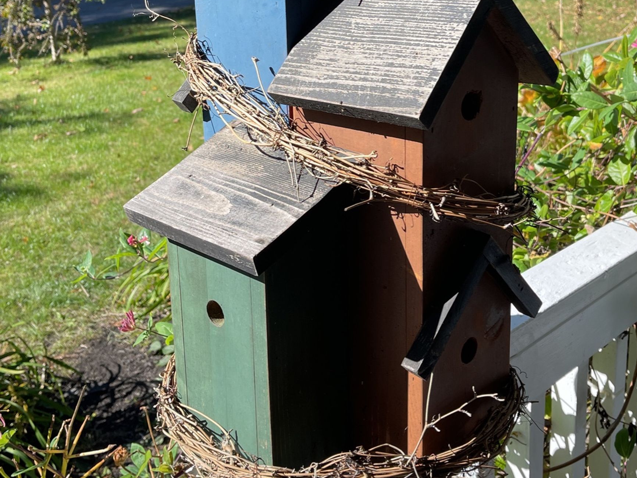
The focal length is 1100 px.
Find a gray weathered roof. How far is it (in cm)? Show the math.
Location: (405, 47)
Edges: (271, 85), (521, 15)
Size in pixels = √((521 − 271)² + (85 − 15)²) = 260 px
True size ≈ 25.0 cm
Depth = focal length × true size / size in pixels = 1100 × 25.0 / 260 = 105.8 cm
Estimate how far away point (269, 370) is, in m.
1.078
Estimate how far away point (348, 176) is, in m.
1.063
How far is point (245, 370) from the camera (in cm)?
110.5
